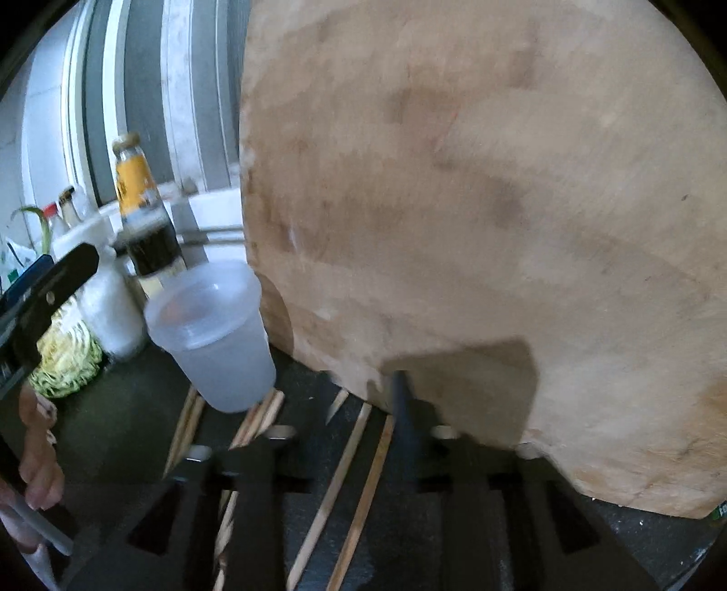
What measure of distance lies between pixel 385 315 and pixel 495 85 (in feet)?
0.455

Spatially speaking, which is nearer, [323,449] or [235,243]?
[323,449]

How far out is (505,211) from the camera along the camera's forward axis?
0.342ft

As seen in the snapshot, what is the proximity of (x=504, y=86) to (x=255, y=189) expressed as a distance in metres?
0.188

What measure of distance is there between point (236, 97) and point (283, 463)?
14.84 inches

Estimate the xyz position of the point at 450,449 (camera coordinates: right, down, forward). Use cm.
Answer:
(2.6, 4.2, 7.2)

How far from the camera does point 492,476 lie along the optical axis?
65 mm

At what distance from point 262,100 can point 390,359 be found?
0.691 feet

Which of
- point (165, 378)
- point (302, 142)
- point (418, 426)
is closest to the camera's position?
point (418, 426)

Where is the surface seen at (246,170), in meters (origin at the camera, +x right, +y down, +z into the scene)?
(-0.096, -0.112, 0.197)

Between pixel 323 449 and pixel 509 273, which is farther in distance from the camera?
pixel 323 449

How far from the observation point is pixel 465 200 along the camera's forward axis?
0.372 ft

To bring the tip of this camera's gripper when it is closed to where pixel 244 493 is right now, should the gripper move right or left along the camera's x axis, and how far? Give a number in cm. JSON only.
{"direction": "left", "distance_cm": 3.1}

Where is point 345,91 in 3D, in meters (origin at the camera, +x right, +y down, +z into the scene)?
(-0.010, -0.119, 0.121)

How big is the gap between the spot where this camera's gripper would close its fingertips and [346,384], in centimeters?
9.7

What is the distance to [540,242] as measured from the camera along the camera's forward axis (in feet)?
0.326

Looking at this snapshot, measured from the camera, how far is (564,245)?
9.3 centimetres

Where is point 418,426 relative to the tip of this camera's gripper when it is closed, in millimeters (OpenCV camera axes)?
(17, 3, -44)

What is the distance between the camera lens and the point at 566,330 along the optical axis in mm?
104

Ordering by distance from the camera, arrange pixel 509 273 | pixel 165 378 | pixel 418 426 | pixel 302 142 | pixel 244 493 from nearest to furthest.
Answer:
pixel 244 493 < pixel 418 426 < pixel 509 273 < pixel 302 142 < pixel 165 378

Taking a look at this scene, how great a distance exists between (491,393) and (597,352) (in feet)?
0.215

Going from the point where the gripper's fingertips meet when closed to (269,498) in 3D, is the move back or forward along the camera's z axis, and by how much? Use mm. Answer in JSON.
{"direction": "back", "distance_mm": 76}

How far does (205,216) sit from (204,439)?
22.6cm

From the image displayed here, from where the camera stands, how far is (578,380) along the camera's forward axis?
10.6 cm

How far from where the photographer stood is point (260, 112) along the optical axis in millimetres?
164

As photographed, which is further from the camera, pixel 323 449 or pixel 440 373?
pixel 323 449

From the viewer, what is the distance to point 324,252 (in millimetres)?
178
